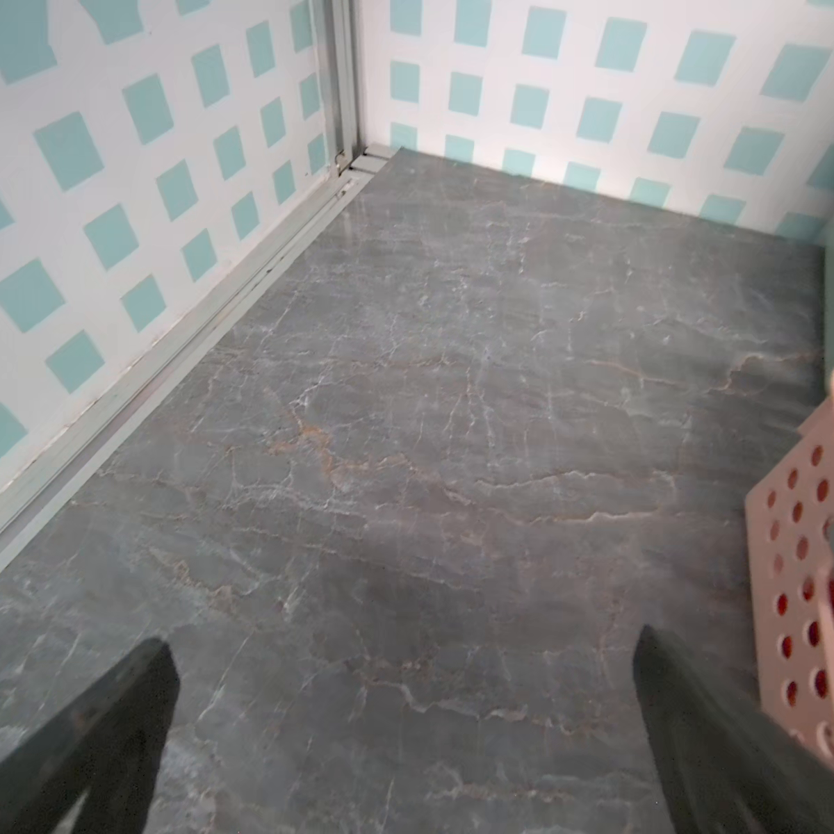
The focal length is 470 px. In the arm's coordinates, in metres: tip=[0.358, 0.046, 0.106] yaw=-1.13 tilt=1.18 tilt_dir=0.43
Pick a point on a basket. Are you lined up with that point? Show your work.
Basket: at (798, 550)
Where the gripper would land if lowered vertically: (398, 740)
Gap right in the image ≈ 0.147 m
Gap up in the image ≈ 0.050 m
Image right, in the arm's axes = (cos(yaw), sin(yaw)) = (cos(-1.13), sin(-1.13)) = (0.427, -0.904)
Image up, in the arm's axes = (-sin(yaw), cos(yaw)) = (0.904, 0.427)
Move = gap right * image right + gap up * image up = 0.147 * (0.427, -0.904) + 0.050 * (0.904, 0.427) = (0.108, -0.112) m
Goal = tip + move = (0.358, 0.046) + (0.108, -0.112) = (0.466, -0.066) m
Distance to move = sqrt(0.108^2 + (-0.112)^2) = 0.156 m
Lined up (within 0.02 m)? 0.156 >= 0.02, so no
